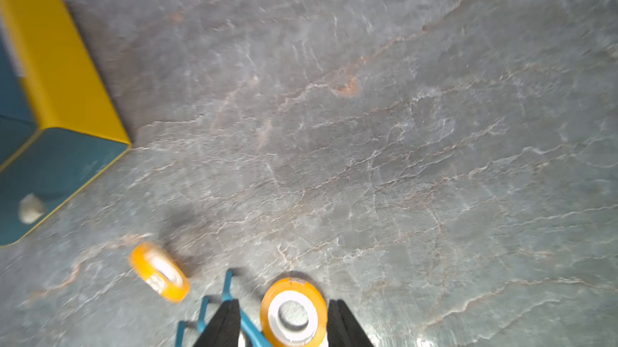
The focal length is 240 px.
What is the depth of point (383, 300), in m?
0.182
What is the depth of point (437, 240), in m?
0.176
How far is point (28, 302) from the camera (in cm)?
26.0
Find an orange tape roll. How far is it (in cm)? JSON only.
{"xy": [152, 263], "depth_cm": 18.8}
